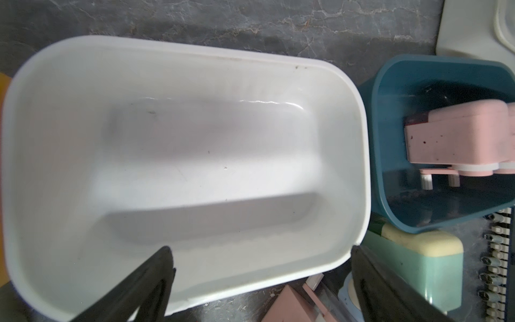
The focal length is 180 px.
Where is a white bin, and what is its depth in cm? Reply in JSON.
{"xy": [201, 150], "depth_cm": 18.3}
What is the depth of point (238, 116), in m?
0.19
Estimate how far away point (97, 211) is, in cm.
15.9
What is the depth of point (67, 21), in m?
0.16
